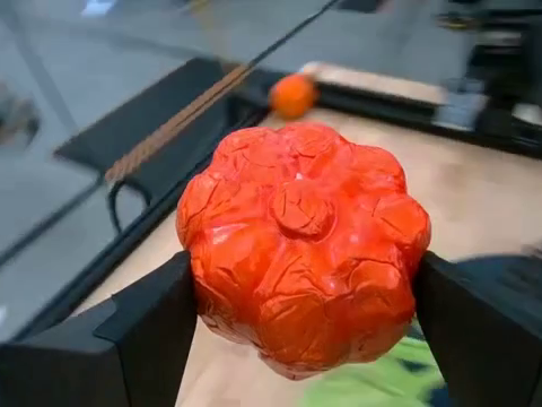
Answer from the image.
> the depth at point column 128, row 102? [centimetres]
approximately 248.1 cm
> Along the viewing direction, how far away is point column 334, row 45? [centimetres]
approximately 303.9 cm
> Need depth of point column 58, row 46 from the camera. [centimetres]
approximately 325.2 cm
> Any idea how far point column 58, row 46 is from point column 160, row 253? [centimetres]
approximately 363.1 cm
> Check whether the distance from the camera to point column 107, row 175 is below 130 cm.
no
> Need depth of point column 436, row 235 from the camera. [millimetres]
approximately 451 mm
